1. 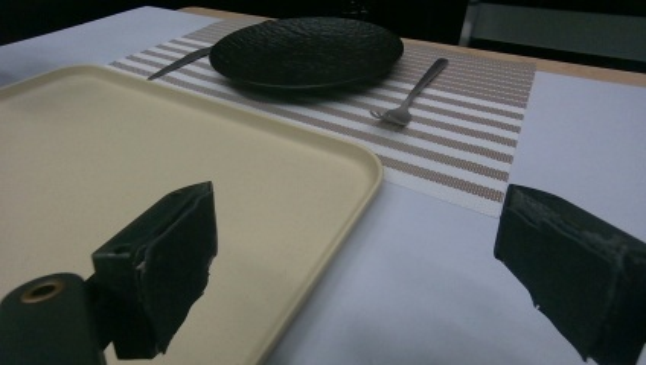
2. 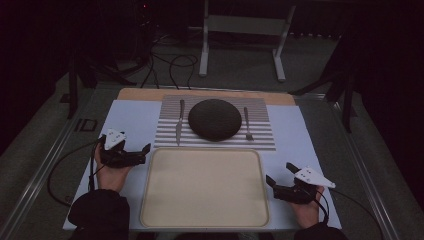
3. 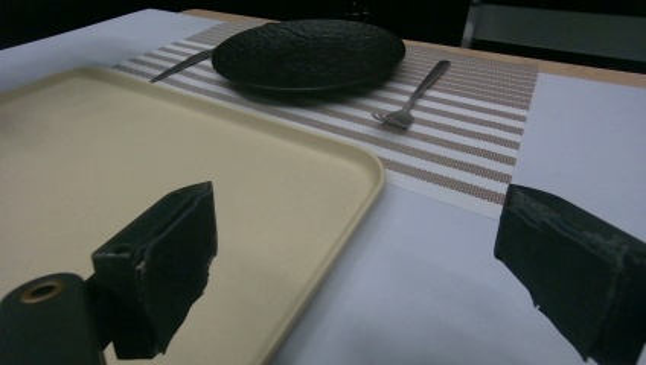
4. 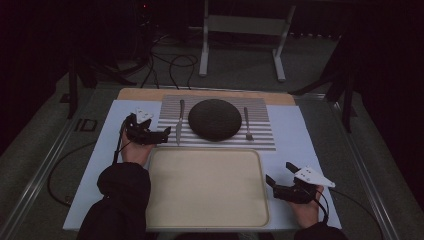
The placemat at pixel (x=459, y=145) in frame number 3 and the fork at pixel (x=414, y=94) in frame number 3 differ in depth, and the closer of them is the placemat.
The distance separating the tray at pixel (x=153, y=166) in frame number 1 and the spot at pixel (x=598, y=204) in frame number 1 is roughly 0.30 metres.
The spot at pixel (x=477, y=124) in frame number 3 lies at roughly 0.28 metres from the camera.
